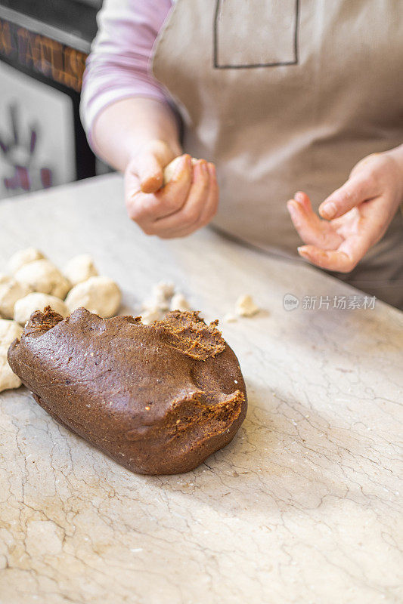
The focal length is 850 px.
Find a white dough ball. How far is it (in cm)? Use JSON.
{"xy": [43, 278], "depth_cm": 86.0}
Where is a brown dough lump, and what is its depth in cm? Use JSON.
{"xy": [135, 384], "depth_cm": 69.0}
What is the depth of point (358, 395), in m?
0.789
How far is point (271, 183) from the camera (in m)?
0.920
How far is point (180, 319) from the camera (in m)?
0.767
